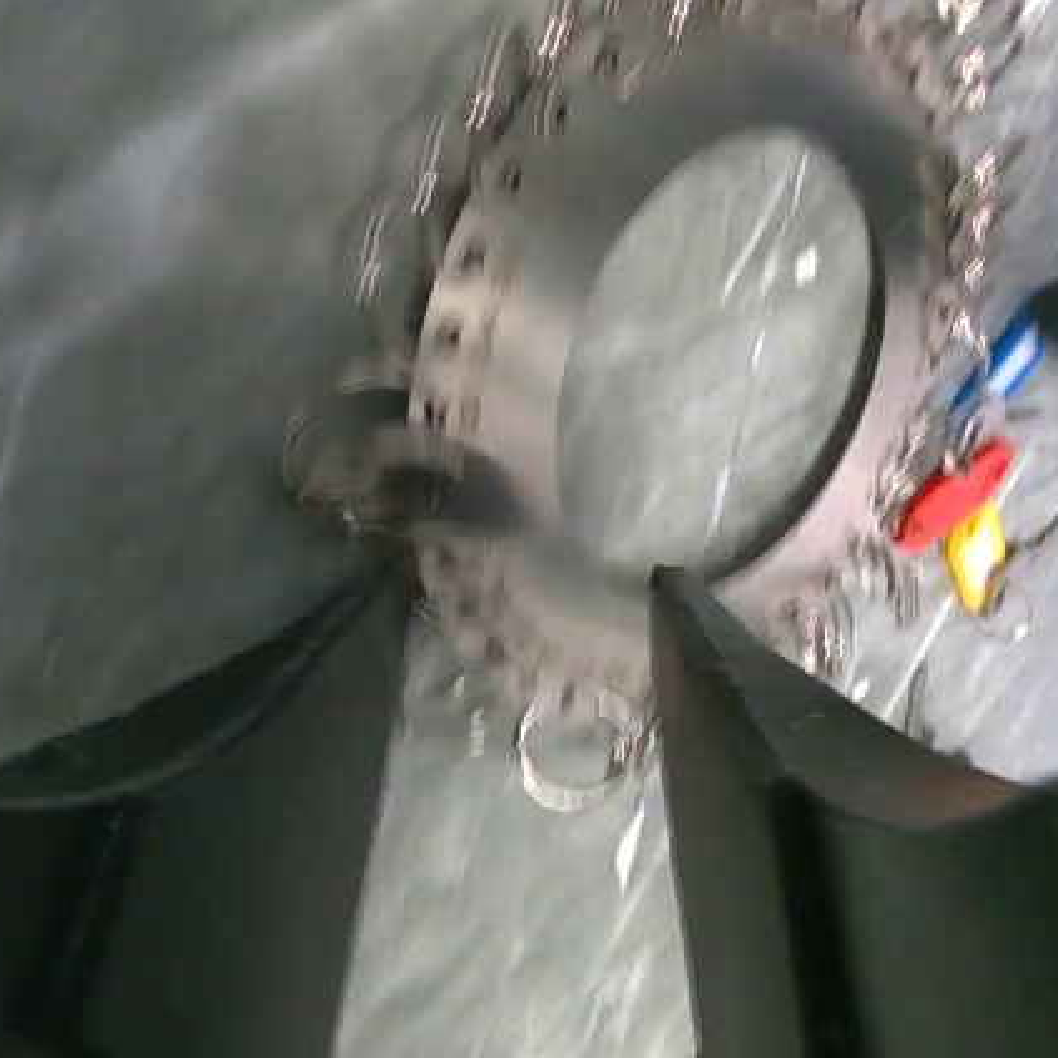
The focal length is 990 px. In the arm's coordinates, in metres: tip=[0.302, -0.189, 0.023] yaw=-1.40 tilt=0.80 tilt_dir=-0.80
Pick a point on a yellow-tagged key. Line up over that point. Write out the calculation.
Yellow-tagged key: pixel (974, 550)
Spot straight below the gripper: (470, 542)
Error right in the image ≈ 0.171 m
Error up in the image ≈ -0.067 m
Image right, in the arm's axes = (cos(yaw), sin(yaw)) = (cos(-1.40), sin(-1.40)) = (0.170, -0.985)
Image up, in the arm's axes = (-sin(yaw), cos(yaw)) = (0.985, 0.170)
Move = error right · image right + error up · image up = 0.171 · (0.170, -0.985) + (-0.067) · (0.985, 0.170) = (-0.037, -0.180) m
Goal = tip + move = (0.302, -0.189) + (-0.037, -0.180) = (0.265, -0.369) m
Length of the move = √((-0.037)² + (-0.180)²) = 0.184 m
Lined up before moving (within 0.02 m)? 0.184 ≥ 0.02, so no
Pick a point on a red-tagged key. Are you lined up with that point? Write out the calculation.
Red-tagged key: pixel (951, 495)
Spot straight below the gripper: (470, 542)
Error right in the image ≈ 0.144 m
Error up in the image ≈ -0.038 m (measured parallel to the ground, though from here the point appears above the landing spot)
Image right, in the arm's axes = (cos(yaw), sin(yaw)) = (cos(-1.40), sin(-1.40)) = (0.170, -0.985)
Image up, in the arm's axes = (-sin(yaw), cos(yaw)) = (0.985, 0.170)
Move = error right · image right + error up · image up = 0.144 · (0.170, -0.985) + (-0.038) · (0.985, 0.170) = (-0.013, -0.148) m
Goal = tip + move = (0.302, -0.189) + (-0.013, -0.148) = (0.289, -0.337) m
Length of the move = √((-0.013)² + (-0.148)²) = 0.149 m
Lined up (within 0.02 m)? 0.149 ≥ 0.02, so no
